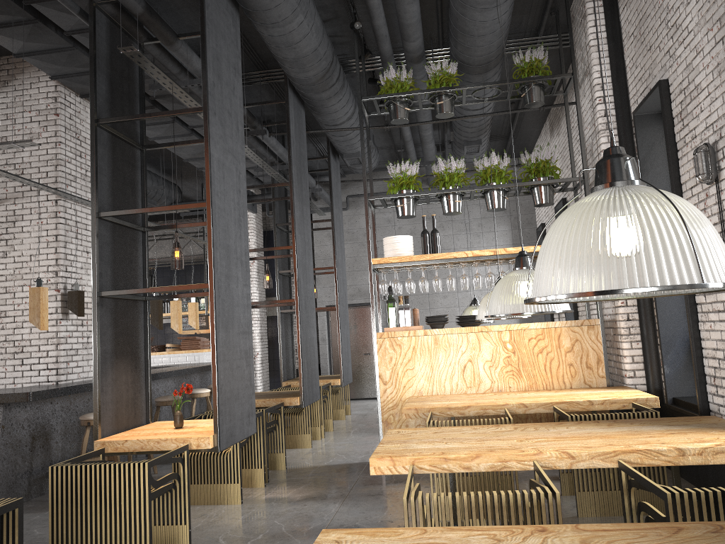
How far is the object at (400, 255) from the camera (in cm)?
697.2
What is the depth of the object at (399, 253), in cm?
697.2
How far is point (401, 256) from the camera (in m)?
6.952
